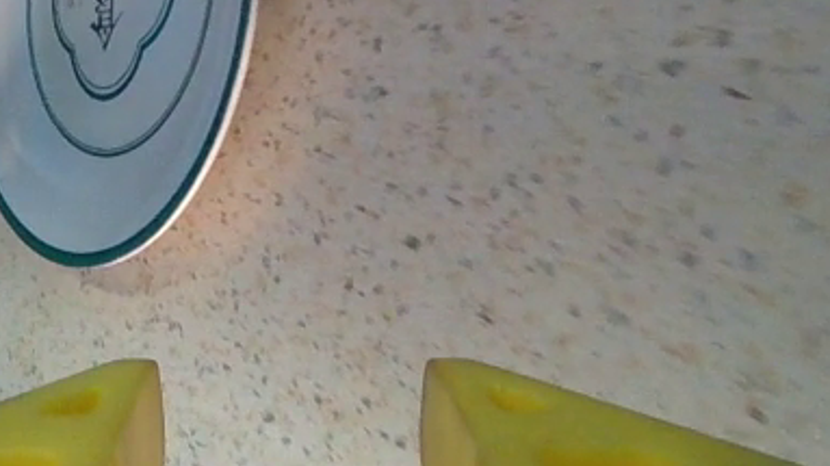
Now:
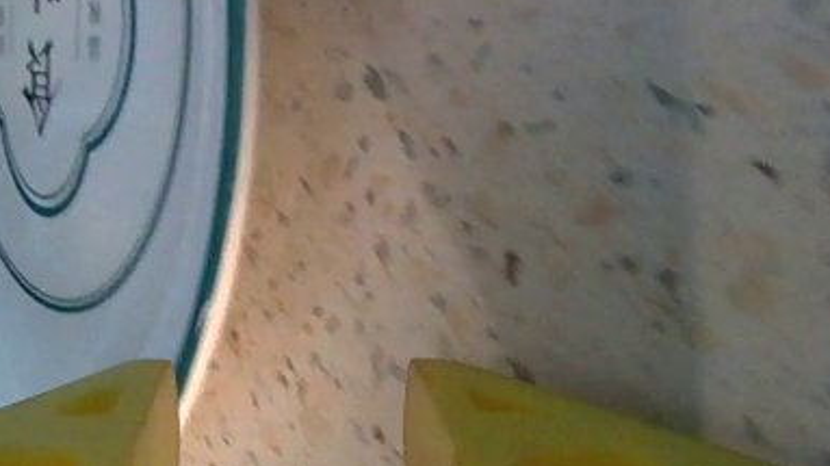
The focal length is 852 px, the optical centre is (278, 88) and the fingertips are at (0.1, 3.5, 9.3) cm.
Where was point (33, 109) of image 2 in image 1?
[99, 34]
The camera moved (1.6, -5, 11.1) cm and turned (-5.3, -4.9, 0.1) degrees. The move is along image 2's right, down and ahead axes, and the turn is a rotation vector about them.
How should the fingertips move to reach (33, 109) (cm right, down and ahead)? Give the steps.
Match in image 1: (99, 34)
Lens distortion: small
Without the rotation = (99, 34) rotated by (5.3, 4.9, -0.1) degrees = (172, -44)
Disparity in y = -44 − 109 = -153 px
Pixels from centre = -44 − 88 = -132 px
Depth = (focal length × move down − pixels from centre × move ahead) / disparity = (852 × (-5) − (-132) × 11.1) / (-153) = (-4260 − (-1465.2)) / (-153) = -2794.8 / (-153) = 18.3 cm
Right of the camera = (x − centre x) × depth / focal length = (33 − 278) × 18.3 / 852 = -5.3 cm
Down from the camera = (y − centre y) × depth / focal length = (109 − 88) × 18.3 / 852 = 0.5 cm
From the fingertips = (right, down, depth) − fingertips = (-5.3, 0.5, 18.3) − (0.1, 3.5, 9.3) = (-5.4, -3.0, 9.0) cm
If I closed now, would that point be between the fingertips? no
